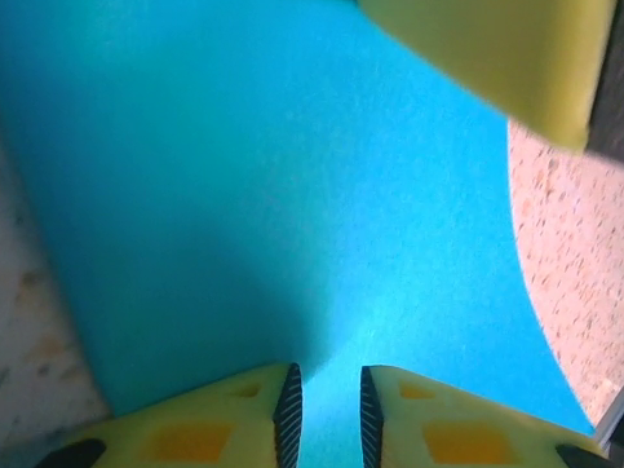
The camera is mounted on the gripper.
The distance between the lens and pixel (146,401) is 0.075 meters.
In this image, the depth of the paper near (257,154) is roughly 0.071 meters.
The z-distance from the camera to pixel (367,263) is 0.095 meters.
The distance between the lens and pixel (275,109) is 0.070 meters.
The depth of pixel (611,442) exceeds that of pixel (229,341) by 0.245 meters.
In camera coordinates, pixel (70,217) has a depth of 0.058 meters.
